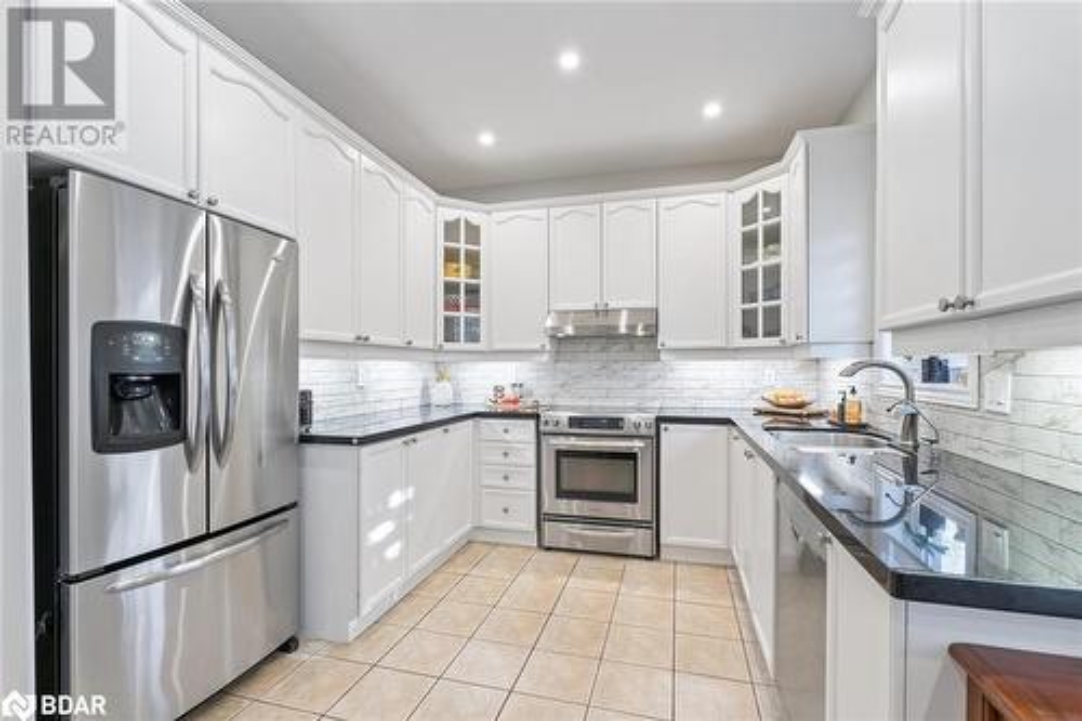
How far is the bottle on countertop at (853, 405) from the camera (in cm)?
268.0
